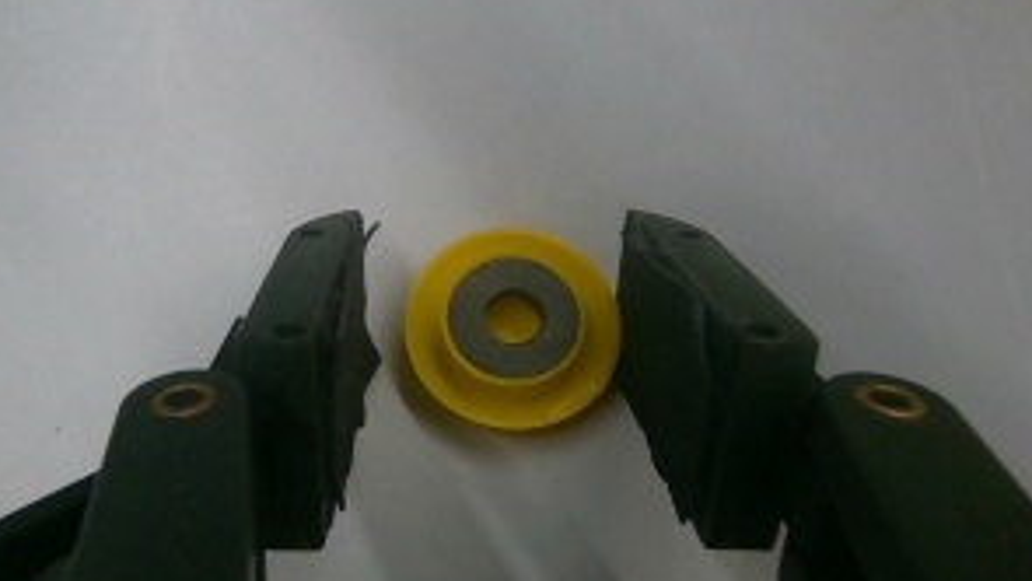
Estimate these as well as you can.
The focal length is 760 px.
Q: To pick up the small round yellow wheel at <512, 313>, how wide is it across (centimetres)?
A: Just about 2.5 cm.
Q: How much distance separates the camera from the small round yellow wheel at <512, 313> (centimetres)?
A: Roughly 9.4 cm.
